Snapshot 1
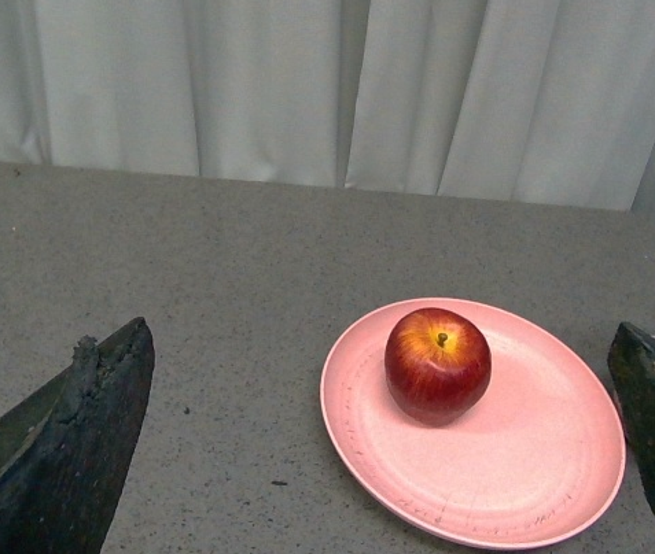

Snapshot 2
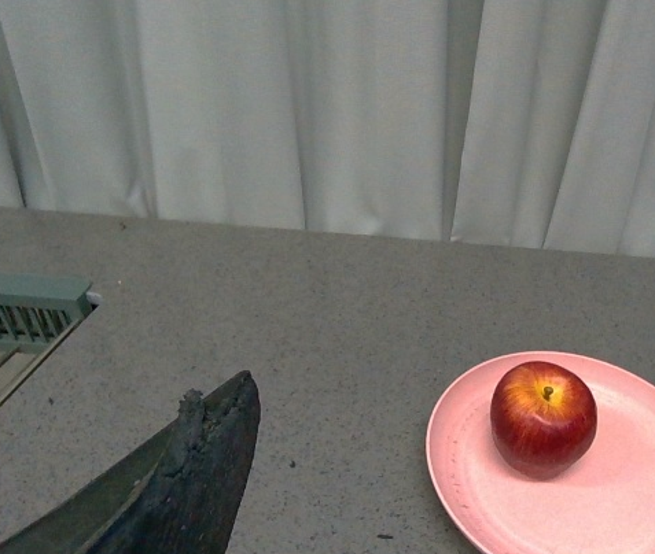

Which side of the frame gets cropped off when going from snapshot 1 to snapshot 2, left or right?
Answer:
right
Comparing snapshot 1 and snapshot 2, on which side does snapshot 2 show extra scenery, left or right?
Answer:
left
